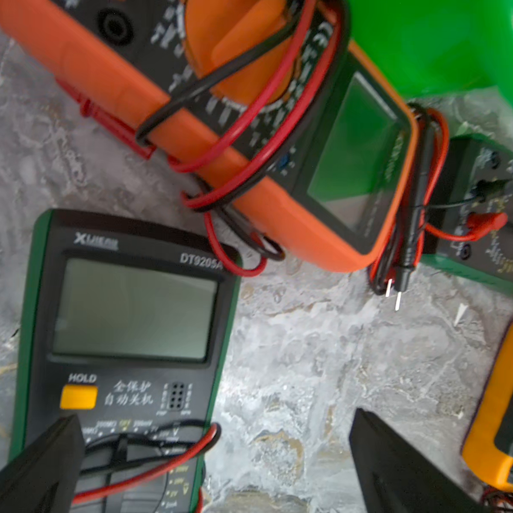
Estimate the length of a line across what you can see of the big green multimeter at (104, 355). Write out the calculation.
Physical size ≈ 8.1 cm
Endpoints: (19, 343), (220, 372)
Apparent size = √((220 − 19)² + (372 − 343)²) = 203 px
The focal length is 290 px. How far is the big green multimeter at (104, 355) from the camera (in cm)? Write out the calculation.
Distance from the camera = focal length × physical size ÷ apparent size = 290 × 8.1 ÷ 203 = 11.6 cm
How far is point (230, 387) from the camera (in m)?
0.169
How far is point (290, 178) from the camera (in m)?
0.105
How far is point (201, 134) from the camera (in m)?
0.091
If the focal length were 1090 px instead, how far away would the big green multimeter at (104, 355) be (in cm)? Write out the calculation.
Distance from the camera = focal length × physical size ÷ apparent size = 1090 × 8.1 ÷ 203 = 43.5 cm
